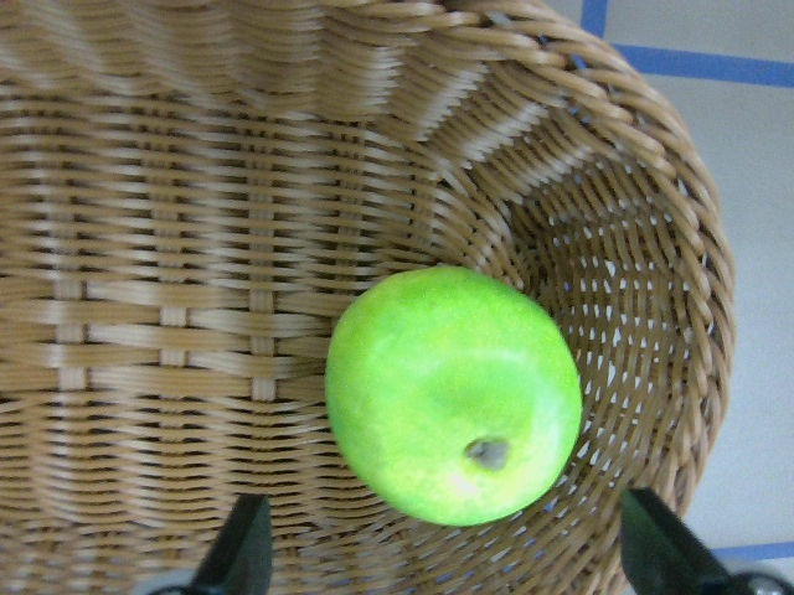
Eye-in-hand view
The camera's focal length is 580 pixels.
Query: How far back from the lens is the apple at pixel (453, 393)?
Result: Around 16.4 centimetres.
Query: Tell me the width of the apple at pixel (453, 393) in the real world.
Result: Around 8.0 centimetres.
